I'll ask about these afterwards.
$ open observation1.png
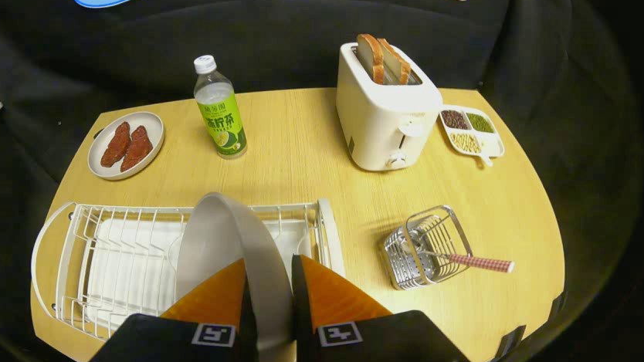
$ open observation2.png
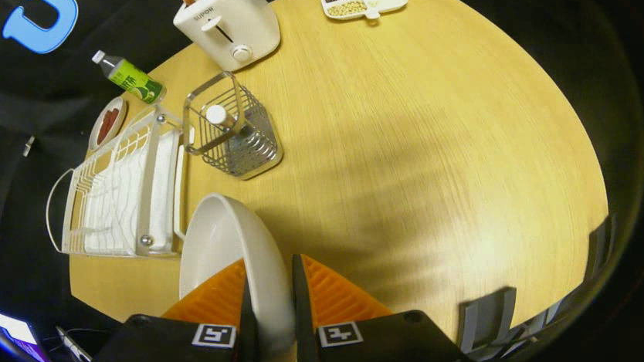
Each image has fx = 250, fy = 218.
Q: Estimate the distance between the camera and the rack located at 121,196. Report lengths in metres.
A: 0.380 m
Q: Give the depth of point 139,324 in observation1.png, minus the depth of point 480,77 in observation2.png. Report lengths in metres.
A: -0.178 m
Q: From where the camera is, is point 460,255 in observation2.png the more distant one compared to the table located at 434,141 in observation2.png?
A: Nope
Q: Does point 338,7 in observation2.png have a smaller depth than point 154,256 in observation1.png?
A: Nope
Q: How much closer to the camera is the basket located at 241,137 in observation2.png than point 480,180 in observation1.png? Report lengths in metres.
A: 0.178 m
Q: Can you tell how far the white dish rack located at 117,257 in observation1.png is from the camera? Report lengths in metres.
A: 0.281 m
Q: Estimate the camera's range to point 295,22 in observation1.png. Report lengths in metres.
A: 0.448 m
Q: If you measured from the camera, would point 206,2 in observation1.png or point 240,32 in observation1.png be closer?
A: Point 206,2 in observation1.png
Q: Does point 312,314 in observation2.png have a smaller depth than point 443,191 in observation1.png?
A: Yep
